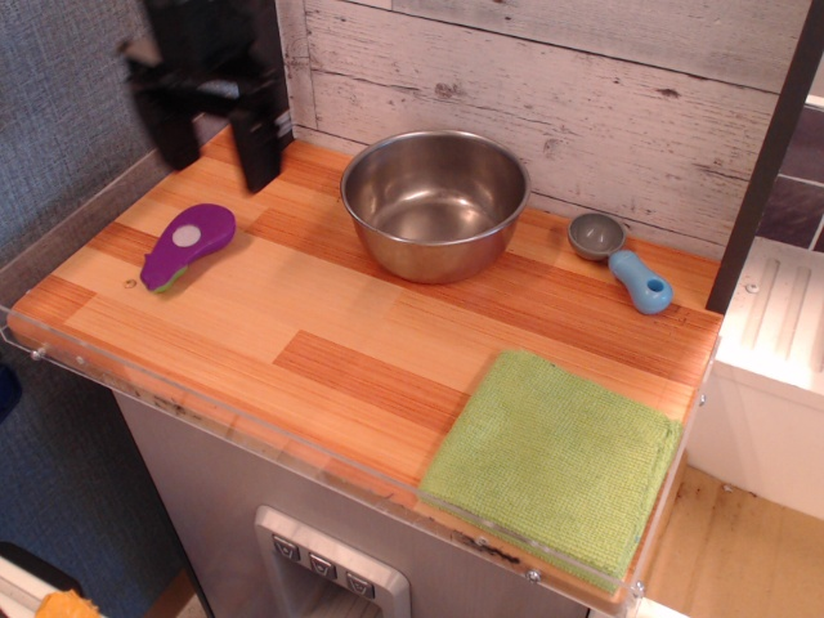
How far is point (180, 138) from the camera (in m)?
0.434
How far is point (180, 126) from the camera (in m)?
0.432
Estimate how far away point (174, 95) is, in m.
0.408
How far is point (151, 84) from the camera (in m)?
0.410
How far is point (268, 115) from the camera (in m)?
0.381
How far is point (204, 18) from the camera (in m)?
0.367
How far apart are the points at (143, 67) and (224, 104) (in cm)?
5.7
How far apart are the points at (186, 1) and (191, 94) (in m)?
0.056
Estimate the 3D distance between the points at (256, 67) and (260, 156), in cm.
4.3
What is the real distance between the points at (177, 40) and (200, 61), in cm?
1.4
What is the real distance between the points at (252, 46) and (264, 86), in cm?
4.0
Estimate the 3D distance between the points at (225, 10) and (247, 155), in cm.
6.9
